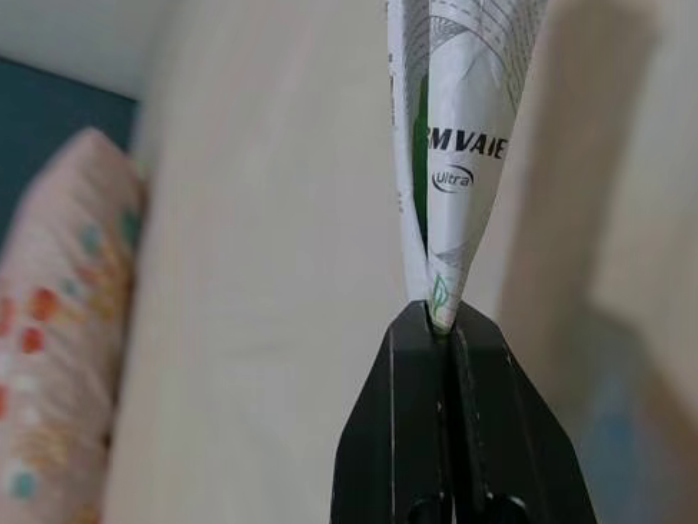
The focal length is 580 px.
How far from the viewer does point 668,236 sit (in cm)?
10.0

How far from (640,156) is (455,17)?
0.153ft

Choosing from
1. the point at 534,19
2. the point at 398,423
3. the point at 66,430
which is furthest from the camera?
the point at 66,430

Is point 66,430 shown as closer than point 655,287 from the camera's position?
No

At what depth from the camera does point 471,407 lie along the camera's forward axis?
75 mm

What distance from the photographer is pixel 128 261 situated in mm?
815

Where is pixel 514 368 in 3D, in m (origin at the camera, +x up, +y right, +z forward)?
(-0.015, 0.023, 0.080)

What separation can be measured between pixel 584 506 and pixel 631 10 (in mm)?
102

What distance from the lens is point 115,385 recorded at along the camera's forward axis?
2.536ft

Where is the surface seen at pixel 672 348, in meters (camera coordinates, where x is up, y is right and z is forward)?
(-0.015, 0.055, 0.095)

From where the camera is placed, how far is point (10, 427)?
72.6cm

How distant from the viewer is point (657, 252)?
0.332 feet

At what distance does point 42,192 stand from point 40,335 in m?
0.218

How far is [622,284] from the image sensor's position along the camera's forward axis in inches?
4.21

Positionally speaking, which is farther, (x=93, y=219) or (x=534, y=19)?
(x=93, y=219)

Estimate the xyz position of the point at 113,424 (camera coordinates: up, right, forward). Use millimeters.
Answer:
(-206, -298, 764)

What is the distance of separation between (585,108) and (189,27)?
0.878 metres

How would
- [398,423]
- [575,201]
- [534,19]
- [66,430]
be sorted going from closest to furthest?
[398,423] < [534,19] < [575,201] < [66,430]

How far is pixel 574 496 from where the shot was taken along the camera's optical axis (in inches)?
2.56

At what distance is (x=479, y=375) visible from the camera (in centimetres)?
7.8

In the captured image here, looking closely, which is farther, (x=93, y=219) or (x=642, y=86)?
(x=93, y=219)

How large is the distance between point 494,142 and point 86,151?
0.849 m

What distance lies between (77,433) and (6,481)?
88 millimetres
